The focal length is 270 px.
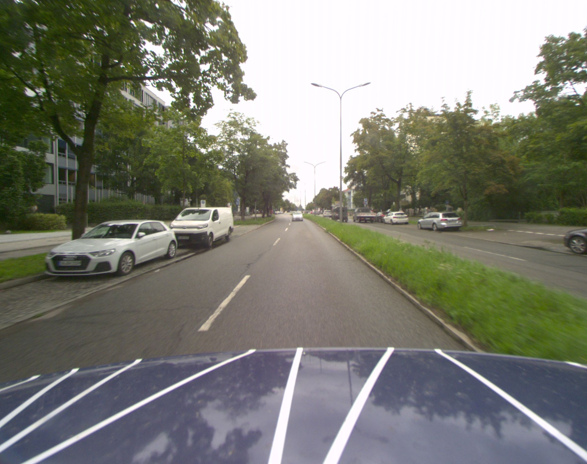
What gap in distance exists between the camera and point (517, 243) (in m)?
12.8

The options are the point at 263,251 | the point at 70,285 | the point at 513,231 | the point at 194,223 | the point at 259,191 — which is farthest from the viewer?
the point at 259,191

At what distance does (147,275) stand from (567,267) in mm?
12126

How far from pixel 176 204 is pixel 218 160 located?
3152 cm

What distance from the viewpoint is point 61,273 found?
6.44m

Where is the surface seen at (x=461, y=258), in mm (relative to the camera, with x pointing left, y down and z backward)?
(-5682, 878, -9049)

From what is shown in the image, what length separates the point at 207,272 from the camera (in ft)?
26.0

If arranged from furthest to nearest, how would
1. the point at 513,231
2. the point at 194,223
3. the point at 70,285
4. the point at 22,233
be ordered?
the point at 22,233 > the point at 513,231 > the point at 194,223 > the point at 70,285

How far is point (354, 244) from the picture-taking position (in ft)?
32.5

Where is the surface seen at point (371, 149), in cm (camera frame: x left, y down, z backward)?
(-1107, -1174, -3711)

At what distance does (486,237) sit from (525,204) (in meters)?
18.7

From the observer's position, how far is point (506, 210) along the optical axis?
3015 centimetres

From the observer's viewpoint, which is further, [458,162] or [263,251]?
[458,162]

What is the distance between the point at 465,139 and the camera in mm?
18246

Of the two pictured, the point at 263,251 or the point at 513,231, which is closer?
the point at 263,251

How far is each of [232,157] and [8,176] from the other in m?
18.2

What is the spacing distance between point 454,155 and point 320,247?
14749 mm

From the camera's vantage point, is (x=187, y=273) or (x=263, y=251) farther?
(x=263, y=251)

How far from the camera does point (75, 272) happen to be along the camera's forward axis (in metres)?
6.41

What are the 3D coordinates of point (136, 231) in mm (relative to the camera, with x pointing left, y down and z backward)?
(5472, -28, -9591)

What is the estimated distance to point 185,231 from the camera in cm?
1216

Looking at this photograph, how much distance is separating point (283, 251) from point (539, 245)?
11926 mm

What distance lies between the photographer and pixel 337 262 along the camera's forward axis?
860cm
